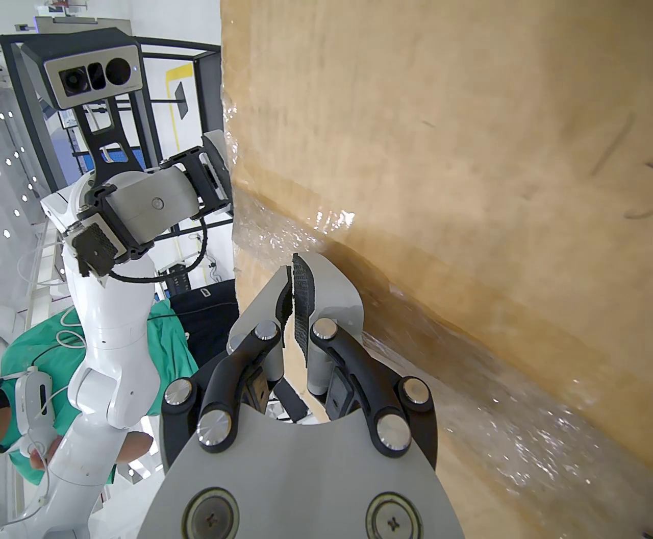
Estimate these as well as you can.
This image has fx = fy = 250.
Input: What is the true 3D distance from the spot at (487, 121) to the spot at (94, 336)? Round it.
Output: 17 inches.
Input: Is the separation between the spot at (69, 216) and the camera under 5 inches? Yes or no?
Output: No.
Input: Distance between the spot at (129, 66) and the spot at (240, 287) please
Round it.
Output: 7 inches.
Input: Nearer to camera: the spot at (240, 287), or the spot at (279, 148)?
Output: The spot at (279, 148).
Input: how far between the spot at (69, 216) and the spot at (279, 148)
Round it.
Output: 10 inches.
